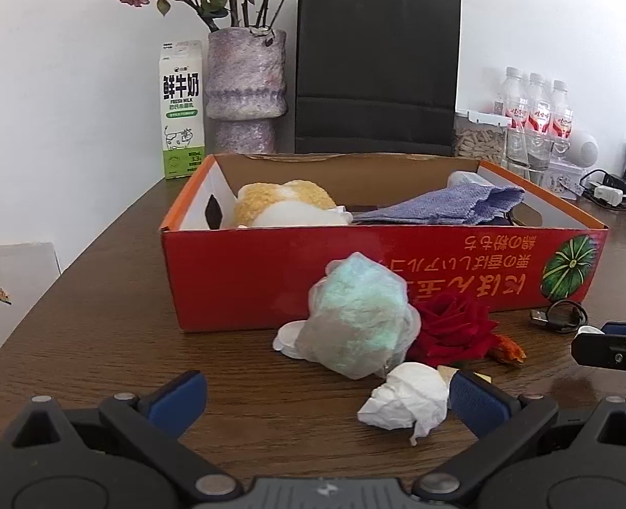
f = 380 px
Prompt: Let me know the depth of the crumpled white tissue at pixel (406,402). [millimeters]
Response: Maybe 159 millimeters.

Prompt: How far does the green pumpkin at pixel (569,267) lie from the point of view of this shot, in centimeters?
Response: That's 24.9 centimeters.

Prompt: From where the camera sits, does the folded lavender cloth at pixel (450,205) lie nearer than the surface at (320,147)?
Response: yes

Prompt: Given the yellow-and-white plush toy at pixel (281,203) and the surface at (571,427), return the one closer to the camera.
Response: The surface at (571,427) sits closer.

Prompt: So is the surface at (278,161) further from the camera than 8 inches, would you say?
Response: yes

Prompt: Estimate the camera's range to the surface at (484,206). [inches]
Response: Depth: 10.5 inches.

